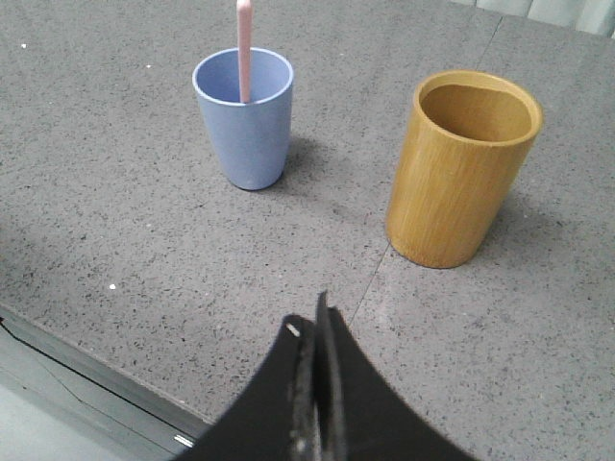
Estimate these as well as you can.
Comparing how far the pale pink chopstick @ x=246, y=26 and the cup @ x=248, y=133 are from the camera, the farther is the cup.
